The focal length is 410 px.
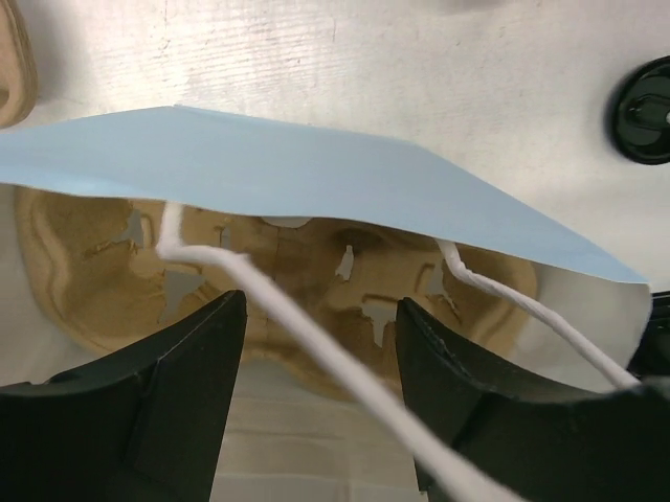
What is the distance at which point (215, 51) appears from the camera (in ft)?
1.077

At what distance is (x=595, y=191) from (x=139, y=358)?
0.434 meters

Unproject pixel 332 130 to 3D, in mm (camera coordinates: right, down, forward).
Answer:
(0, -108, 355)

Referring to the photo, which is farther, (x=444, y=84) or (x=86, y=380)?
(x=444, y=84)

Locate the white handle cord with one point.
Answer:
(170, 238)

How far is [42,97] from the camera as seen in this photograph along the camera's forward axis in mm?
330

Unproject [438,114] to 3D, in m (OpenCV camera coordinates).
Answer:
(0.092, -0.124, 0.359)

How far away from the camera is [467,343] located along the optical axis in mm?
97

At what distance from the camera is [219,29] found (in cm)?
32.3

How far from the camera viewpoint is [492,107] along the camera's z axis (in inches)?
14.15

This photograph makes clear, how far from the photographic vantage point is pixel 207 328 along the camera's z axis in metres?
0.108

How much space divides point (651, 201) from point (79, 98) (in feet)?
1.748

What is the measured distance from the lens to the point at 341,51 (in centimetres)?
33.5

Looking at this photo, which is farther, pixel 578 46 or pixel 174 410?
pixel 578 46

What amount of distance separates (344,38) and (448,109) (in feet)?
0.349

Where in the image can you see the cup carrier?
[303, 274]

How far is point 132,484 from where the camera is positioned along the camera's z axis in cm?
7.2

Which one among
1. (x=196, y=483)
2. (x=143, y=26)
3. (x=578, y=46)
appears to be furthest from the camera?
(x=578, y=46)

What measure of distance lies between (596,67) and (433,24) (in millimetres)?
150
